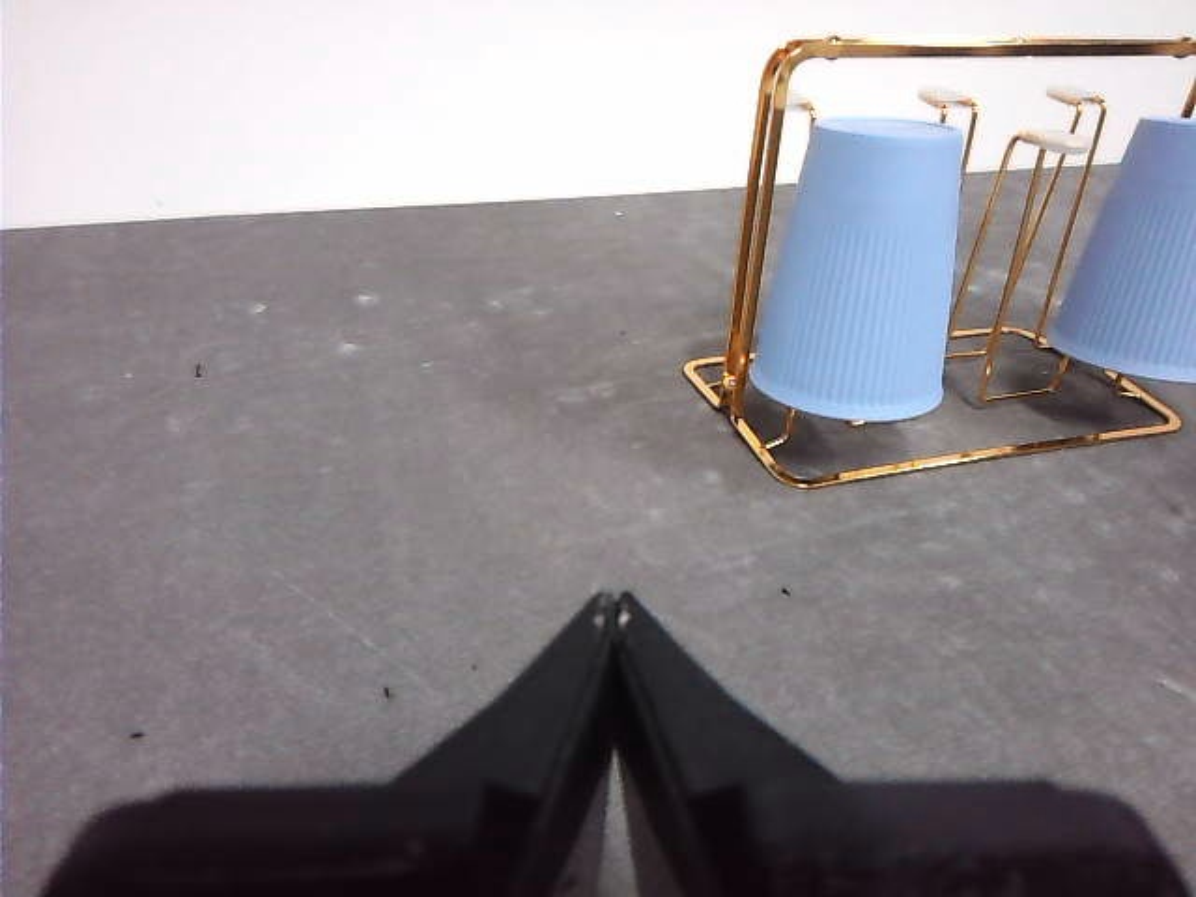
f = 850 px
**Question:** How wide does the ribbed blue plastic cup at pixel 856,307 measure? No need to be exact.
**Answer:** Roughly 7 centimeters.

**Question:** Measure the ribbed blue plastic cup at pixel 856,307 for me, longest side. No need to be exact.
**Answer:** Roughly 11 centimeters.

